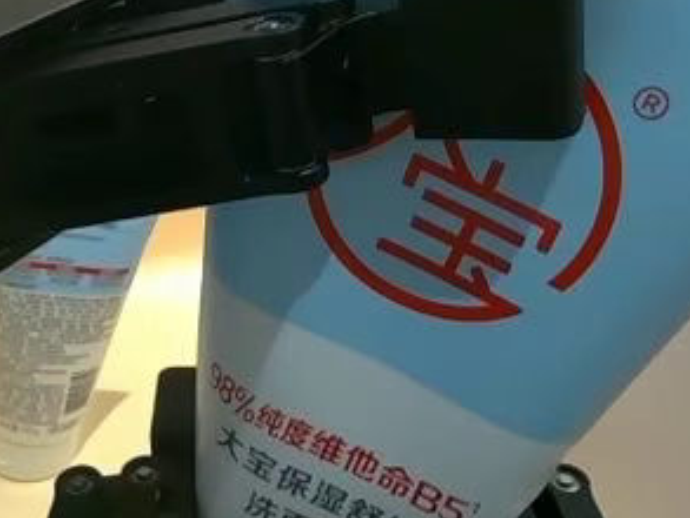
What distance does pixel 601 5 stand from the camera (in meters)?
0.085

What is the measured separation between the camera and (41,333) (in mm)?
377

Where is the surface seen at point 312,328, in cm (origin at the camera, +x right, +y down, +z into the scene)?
(-0.4, 0.9, 11.5)

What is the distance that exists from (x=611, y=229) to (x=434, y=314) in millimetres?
22

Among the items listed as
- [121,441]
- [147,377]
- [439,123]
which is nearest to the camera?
[439,123]

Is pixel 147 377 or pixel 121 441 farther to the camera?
pixel 147 377

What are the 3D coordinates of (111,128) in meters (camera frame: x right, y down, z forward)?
(-0.025, -0.014, 0.096)

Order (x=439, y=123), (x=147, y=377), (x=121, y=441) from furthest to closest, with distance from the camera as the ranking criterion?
(x=147, y=377) → (x=121, y=441) → (x=439, y=123)

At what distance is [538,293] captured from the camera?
0.102 meters

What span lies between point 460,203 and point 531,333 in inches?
0.68

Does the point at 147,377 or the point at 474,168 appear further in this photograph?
the point at 147,377

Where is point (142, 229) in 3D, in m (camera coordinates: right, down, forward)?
(-0.083, -0.012, 0.373)

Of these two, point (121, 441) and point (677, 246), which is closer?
point (677, 246)

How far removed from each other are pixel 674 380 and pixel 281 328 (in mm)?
339

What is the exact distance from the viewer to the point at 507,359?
4.27 inches

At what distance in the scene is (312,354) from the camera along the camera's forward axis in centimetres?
11.7

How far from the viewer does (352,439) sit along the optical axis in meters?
0.121

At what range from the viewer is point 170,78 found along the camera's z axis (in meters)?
0.095

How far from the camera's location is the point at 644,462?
0.437m

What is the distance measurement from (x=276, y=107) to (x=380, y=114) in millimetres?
11

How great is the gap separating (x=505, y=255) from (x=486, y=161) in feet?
0.036

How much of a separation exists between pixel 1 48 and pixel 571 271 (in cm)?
6.5

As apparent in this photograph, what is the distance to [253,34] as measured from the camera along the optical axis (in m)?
0.093
